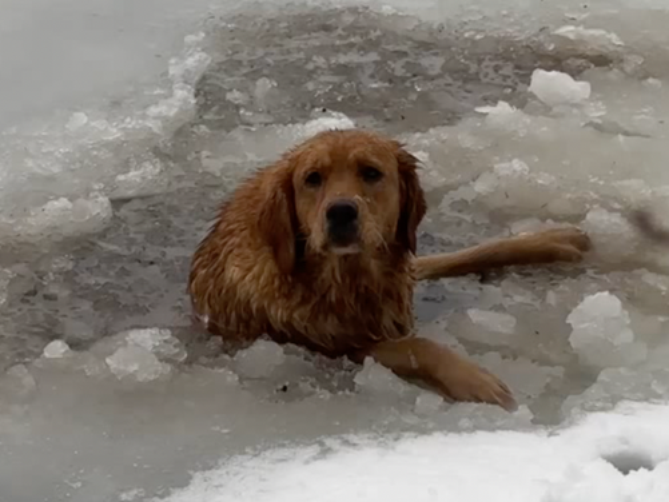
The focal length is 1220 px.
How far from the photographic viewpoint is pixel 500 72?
729cm

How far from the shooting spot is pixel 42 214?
5831 mm

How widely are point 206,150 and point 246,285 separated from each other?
1.65 meters

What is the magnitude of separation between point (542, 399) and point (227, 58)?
3.87 metres

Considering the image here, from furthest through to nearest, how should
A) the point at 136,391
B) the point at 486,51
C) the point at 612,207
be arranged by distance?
the point at 486,51, the point at 612,207, the point at 136,391

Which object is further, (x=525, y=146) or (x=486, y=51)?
(x=486, y=51)

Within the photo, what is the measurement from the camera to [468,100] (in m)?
6.95

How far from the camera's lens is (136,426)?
428 cm

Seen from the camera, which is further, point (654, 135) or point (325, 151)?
point (654, 135)

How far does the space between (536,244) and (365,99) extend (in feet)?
6.27

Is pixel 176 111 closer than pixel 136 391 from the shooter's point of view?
No

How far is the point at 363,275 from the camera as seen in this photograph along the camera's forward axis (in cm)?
480

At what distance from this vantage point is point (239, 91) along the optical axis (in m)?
7.07

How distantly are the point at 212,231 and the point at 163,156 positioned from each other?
118 cm

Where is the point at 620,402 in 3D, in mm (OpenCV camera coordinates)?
(992, 526, 4236)

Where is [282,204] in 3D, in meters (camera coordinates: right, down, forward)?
(-0.20, -0.18, 4.75)

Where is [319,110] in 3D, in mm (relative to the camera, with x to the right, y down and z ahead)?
(-82, -786, 6822)

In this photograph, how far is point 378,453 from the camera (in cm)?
400

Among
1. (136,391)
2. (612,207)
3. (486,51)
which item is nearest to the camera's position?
(136,391)

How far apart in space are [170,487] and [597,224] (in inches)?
102

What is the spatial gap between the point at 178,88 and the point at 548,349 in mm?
3161

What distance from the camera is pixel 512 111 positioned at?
21.8ft

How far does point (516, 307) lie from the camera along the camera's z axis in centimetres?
510
